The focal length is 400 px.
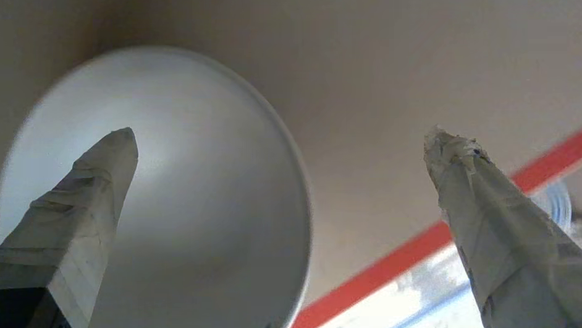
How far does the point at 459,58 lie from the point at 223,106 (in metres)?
0.10

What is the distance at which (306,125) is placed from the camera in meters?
0.17

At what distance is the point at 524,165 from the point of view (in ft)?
0.52

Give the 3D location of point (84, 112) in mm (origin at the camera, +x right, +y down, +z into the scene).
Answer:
(-77, -19, 142)

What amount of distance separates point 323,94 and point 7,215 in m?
0.13

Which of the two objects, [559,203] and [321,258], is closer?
[321,258]

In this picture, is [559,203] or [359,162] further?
[559,203]

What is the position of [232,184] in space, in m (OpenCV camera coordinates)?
(-0.025, 0.009, 0.169)

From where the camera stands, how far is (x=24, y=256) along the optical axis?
76 millimetres

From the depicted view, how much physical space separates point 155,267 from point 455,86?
145 mm

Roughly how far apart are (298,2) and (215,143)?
0.248 feet

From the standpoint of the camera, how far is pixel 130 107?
145mm

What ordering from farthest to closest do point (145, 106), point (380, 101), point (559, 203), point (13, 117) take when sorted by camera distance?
1. point (559, 203)
2. point (13, 117)
3. point (380, 101)
4. point (145, 106)

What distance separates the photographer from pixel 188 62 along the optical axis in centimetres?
12.7

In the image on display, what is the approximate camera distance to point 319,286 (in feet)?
0.56

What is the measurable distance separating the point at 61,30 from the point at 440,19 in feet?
0.62

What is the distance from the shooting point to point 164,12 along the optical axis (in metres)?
0.19

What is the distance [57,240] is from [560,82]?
17.3 cm

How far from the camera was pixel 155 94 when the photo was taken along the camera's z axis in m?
0.14

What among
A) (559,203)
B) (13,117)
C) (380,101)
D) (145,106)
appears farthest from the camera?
(559,203)

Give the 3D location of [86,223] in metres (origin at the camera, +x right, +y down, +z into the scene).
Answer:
(-0.047, 0.014, 0.087)

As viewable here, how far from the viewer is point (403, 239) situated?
16.5 cm

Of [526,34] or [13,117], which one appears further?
[13,117]
